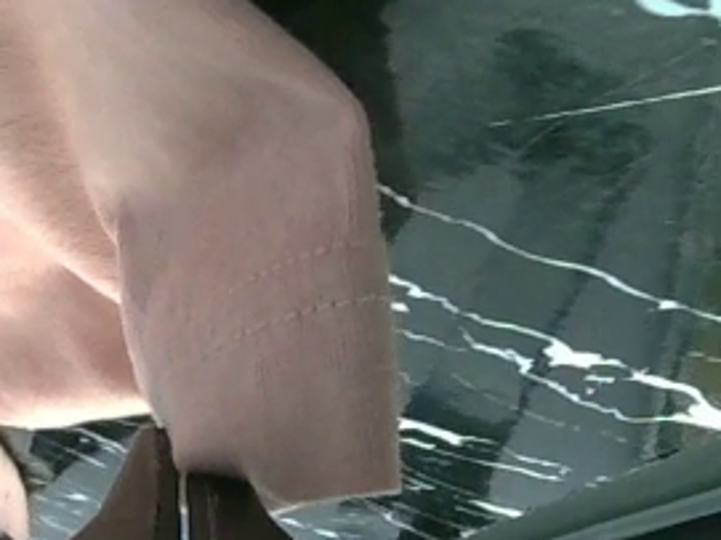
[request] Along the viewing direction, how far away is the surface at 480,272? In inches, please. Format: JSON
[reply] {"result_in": 6.5}
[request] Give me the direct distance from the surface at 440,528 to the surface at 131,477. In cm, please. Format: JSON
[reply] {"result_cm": 22.1}
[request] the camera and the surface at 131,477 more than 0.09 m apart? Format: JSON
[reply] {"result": true}
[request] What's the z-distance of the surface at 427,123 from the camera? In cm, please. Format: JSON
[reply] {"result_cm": 13.4}
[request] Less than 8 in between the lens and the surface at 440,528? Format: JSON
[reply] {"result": false}
